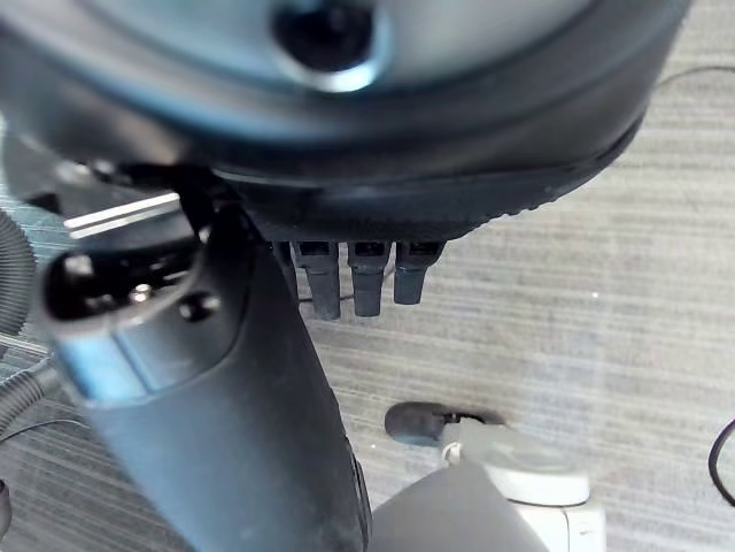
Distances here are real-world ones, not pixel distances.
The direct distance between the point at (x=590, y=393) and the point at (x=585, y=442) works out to 2.9 in.
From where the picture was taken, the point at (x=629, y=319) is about 21.3 in away.
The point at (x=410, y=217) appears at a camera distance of 2.9 in.
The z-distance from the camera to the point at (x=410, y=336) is 23.5 in.
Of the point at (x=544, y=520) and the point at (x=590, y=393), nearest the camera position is the point at (x=544, y=520).
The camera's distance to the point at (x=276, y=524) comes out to 2.9 in.
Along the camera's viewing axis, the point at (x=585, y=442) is 21.2 in out.
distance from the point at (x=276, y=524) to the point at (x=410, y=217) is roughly 2.8 in
